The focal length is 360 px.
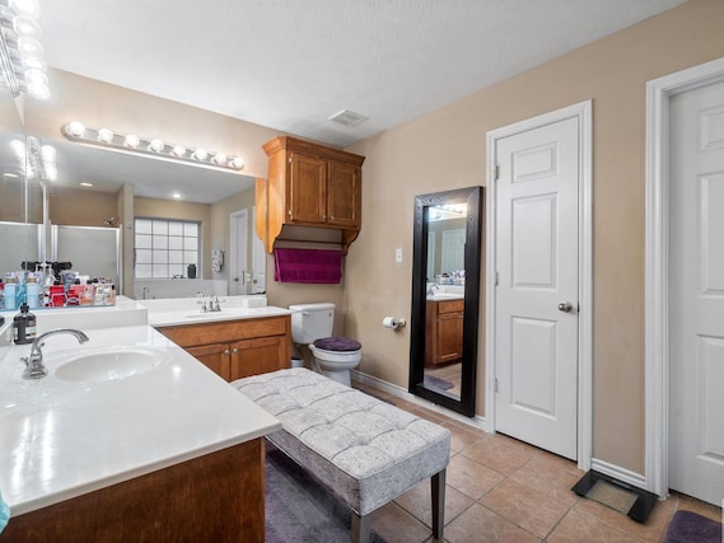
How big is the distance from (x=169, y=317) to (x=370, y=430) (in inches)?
68.9

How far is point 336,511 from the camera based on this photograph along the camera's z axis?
1.65 meters

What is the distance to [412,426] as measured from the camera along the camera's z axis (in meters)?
1.51

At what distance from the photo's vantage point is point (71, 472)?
0.63m

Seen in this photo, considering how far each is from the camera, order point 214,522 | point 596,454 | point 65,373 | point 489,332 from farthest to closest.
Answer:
point 489,332 > point 596,454 > point 65,373 > point 214,522

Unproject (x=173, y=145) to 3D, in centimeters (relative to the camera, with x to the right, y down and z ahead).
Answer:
(-144, -97, 273)

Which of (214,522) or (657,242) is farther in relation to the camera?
(657,242)

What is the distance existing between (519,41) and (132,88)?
255 centimetres

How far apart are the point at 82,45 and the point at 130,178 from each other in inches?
32.5

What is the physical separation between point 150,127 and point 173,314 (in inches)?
54.8

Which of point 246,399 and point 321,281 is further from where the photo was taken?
point 321,281

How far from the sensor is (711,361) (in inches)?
65.7

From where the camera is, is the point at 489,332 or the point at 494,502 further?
the point at 489,332

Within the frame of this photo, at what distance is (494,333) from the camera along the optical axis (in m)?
2.40

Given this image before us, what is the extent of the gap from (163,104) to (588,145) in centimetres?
289

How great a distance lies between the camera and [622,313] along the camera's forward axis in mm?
1860

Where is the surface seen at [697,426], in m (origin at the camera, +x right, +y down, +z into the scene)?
(1.62, 0.75, 1.71)

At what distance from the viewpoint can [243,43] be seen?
2.01 m

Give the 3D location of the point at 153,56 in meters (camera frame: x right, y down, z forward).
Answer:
(-1.24, -1.28, 2.12)

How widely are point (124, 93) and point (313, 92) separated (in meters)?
1.33

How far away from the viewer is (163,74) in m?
2.31

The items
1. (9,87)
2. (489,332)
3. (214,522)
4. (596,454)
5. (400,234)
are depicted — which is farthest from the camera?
(400,234)

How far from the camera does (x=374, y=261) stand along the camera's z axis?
131 inches
